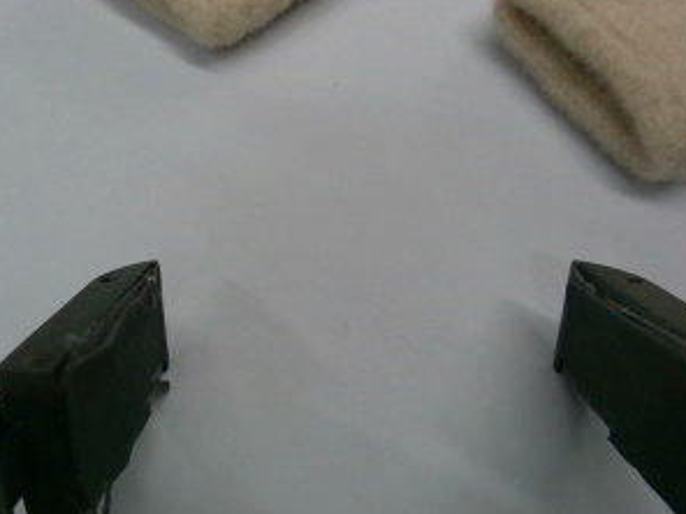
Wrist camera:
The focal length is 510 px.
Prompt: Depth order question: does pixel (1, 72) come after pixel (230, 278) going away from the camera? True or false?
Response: true

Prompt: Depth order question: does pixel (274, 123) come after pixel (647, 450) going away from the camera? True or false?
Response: true

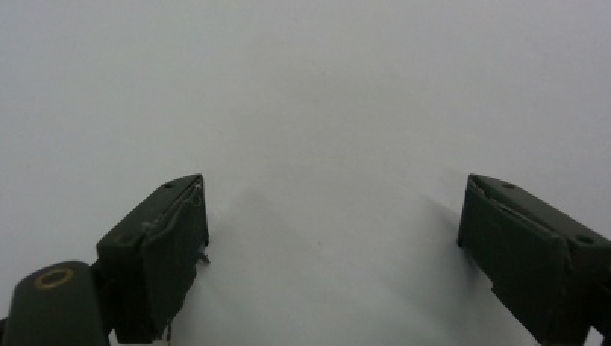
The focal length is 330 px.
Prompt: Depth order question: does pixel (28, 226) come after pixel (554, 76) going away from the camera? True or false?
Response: false

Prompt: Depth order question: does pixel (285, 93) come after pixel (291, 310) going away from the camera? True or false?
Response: true

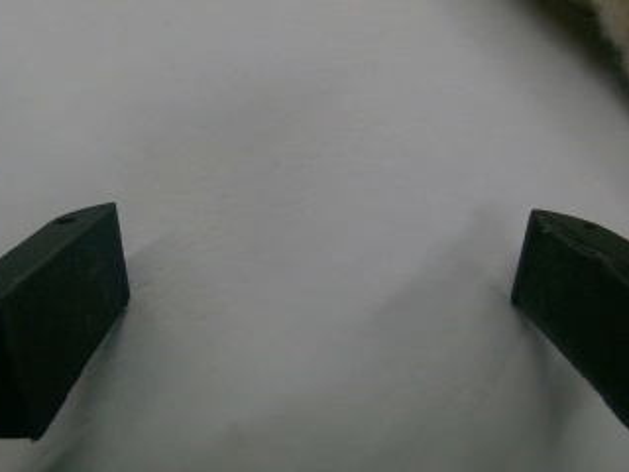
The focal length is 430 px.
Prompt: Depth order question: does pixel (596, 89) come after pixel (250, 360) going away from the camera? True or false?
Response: true

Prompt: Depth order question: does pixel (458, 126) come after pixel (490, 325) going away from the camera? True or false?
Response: true

